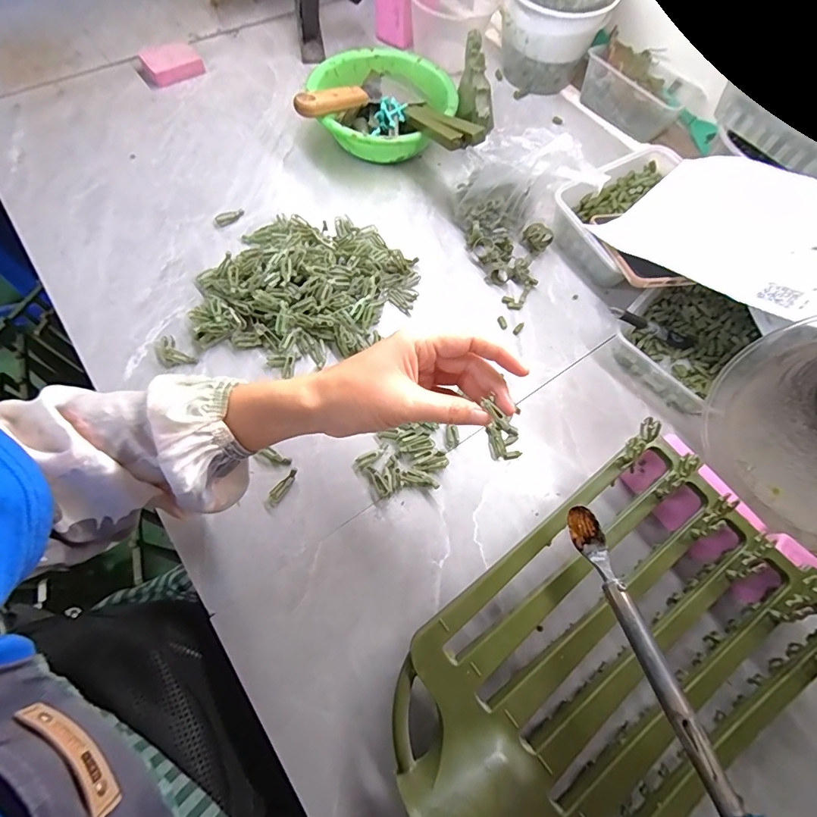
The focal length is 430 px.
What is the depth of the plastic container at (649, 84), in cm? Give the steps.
Edge pixels: (590, 48), (684, 112)
Real size ≈ 17.9 cm
Apparent size = sqrt((684 - 590)^2 + (112 - 48)^2) = 114 px
Depth = focal length * real size / apparent size = 430 * 17.9 / 114 = 67.5 cm
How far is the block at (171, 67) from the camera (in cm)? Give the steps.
Edge pixels: (142, 74), (199, 56)
Real size ≈ 9.3 cm
Apparent size = sqrt((199 - 142)^2 + (74 - 56)^2) = 60 px
Depth = focal length * real size / apparent size = 430 * 9.3 / 60 = 66.7 cm
